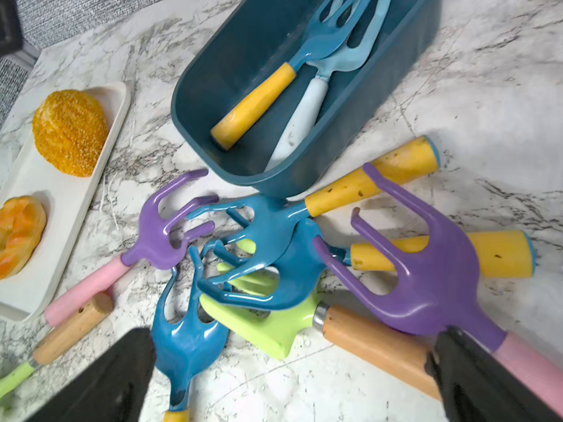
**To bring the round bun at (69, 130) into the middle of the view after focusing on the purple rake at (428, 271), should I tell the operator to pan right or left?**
left

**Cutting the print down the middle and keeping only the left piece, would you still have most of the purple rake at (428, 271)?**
no

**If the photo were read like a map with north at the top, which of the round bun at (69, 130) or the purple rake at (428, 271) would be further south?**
the purple rake

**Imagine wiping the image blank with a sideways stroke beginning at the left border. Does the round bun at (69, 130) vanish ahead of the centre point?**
yes

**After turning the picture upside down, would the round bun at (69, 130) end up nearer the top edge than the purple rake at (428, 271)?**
no

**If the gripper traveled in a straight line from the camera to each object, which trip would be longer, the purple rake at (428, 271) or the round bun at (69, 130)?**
the round bun

